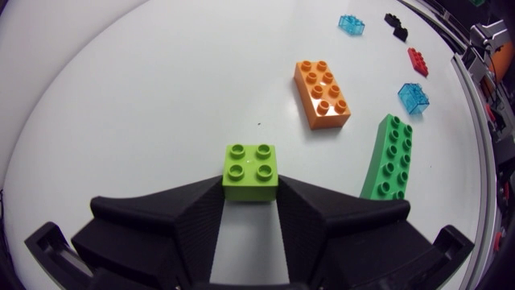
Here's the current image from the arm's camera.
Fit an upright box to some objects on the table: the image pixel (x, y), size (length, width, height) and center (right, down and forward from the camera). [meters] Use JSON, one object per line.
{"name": "orange toy brick", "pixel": [323, 102], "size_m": [0.061, 0.033, 0.023], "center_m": [0.053, -0.042, 0.148]}

